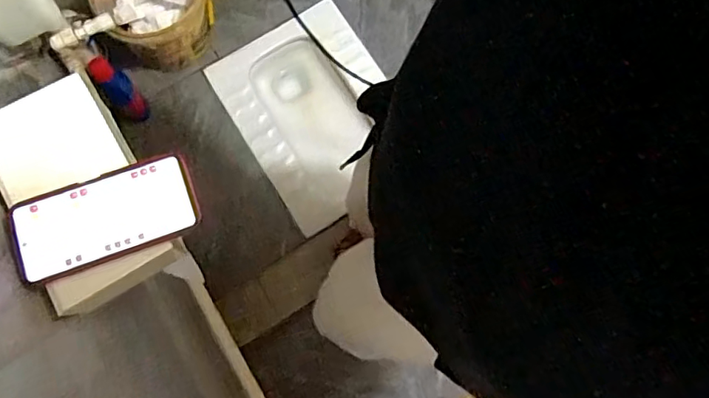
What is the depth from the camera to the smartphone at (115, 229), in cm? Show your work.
Edges: (14, 250), (193, 189)
True size across the view ≈ 17.6 cm
Apparent size = √((193 − 14)² + (250 − 189)²) = 189 px
Focal length ≈ 540 px
Distance from the camera = focal length × true size / apparent size = 540 × 17.6 / 189 = 50.3 cm
